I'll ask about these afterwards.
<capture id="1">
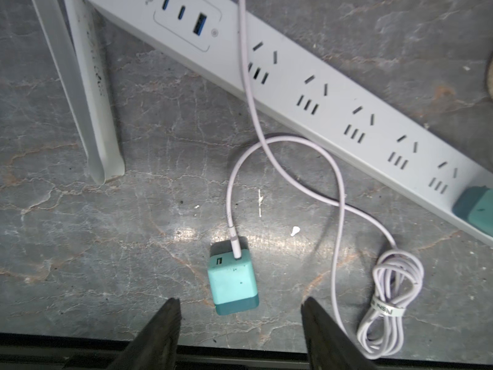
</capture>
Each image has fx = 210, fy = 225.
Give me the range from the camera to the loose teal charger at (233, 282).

18.2 centimetres.

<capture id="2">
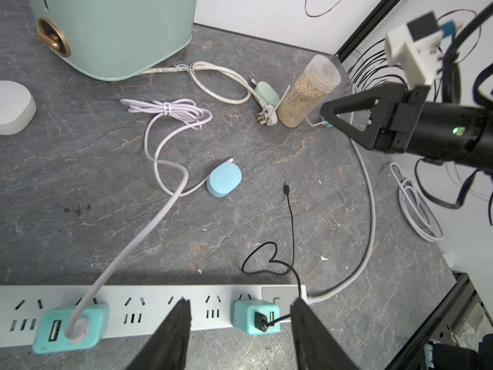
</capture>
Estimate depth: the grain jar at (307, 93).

39.9 centimetres.

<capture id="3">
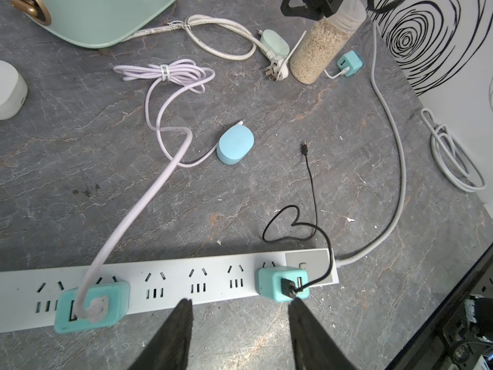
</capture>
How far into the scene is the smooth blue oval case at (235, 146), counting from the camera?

29.1 centimetres.

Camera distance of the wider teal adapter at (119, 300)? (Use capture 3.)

15.5 centimetres.

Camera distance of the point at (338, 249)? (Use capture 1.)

21.4 centimetres.

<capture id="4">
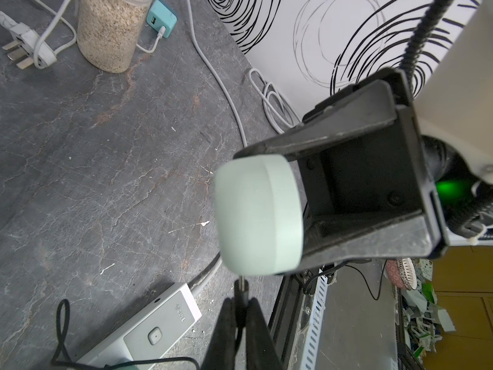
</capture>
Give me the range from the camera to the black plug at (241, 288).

8.9 centimetres.

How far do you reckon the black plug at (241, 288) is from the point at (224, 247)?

3.1 centimetres.

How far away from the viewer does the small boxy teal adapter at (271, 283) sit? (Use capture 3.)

20.0 centimetres.

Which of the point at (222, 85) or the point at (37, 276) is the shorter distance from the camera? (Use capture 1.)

The point at (222, 85).

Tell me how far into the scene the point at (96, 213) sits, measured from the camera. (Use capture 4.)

22.9 centimetres.

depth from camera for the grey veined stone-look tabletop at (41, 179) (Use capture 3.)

21.9 centimetres.

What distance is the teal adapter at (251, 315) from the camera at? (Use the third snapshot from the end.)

21.3 centimetres.

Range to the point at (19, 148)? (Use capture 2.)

23.6 centimetres.

